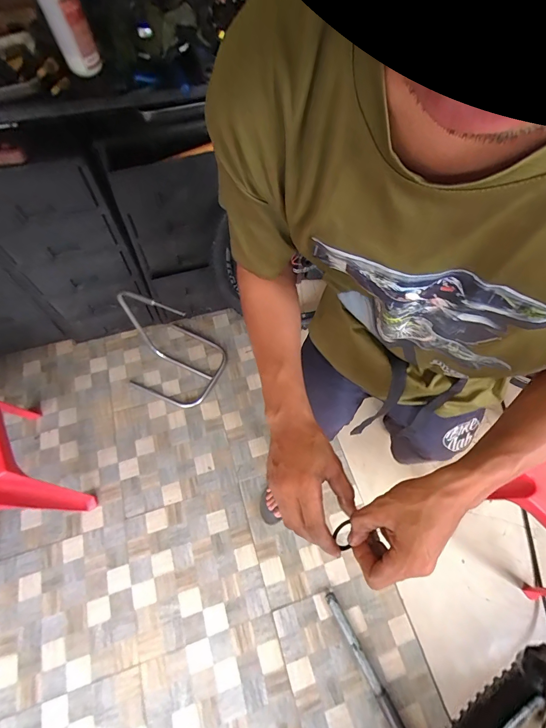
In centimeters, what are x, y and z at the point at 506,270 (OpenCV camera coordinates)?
(15.6, -6.2, 23.1)

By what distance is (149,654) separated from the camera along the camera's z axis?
41.24 inches

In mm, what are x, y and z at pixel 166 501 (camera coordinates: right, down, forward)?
(-370, 480, 1242)

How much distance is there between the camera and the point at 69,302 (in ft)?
4.320

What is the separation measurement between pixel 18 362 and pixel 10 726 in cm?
116.1

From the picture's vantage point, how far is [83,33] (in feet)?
2.460

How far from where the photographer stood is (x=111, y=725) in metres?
0.967

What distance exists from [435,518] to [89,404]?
54.94 inches

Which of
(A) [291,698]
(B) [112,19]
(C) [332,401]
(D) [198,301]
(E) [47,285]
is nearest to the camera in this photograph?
(C) [332,401]

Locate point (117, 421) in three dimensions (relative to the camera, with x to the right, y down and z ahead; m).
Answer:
(-0.605, 0.225, 1.387)

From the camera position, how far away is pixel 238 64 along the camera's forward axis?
0.227m

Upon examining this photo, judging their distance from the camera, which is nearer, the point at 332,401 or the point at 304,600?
the point at 332,401

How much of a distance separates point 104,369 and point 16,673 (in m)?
0.965

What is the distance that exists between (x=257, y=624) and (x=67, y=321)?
1.252 meters

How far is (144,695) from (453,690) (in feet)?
2.879

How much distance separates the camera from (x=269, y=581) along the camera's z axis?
3.708ft

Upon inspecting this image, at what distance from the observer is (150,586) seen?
3.689 feet

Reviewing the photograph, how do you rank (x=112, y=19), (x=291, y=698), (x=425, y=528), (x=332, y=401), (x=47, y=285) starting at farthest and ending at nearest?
1. (x=47, y=285)
2. (x=291, y=698)
3. (x=112, y=19)
4. (x=332, y=401)
5. (x=425, y=528)

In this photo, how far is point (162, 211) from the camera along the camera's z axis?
1.080 m

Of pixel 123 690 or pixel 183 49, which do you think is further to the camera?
pixel 123 690

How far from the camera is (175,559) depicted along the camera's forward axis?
115.7 cm

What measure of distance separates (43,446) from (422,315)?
1415 mm

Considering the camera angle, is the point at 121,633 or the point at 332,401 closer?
the point at 332,401
